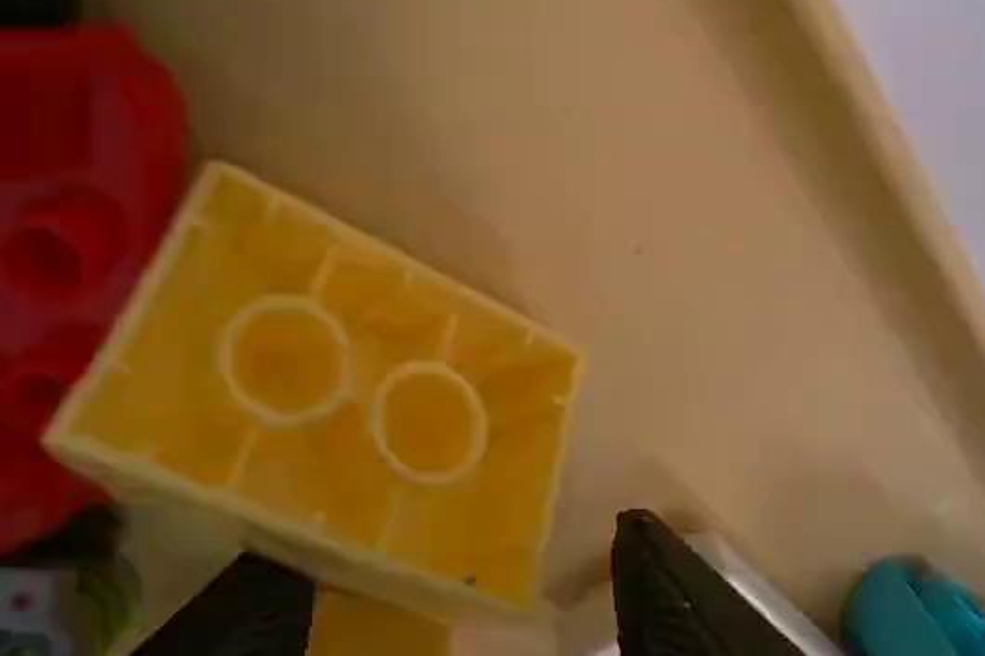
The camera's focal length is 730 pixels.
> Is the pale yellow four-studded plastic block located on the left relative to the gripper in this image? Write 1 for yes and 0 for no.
1
